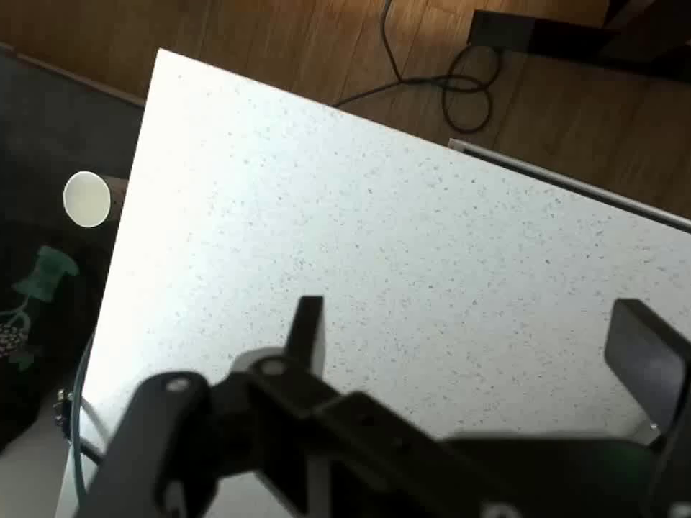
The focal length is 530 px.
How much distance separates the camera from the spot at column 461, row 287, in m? 0.455
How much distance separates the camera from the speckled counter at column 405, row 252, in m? 0.461
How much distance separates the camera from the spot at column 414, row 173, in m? 0.446
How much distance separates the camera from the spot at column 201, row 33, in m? 1.394
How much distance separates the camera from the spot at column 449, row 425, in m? 0.482
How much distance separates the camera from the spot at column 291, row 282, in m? 0.493
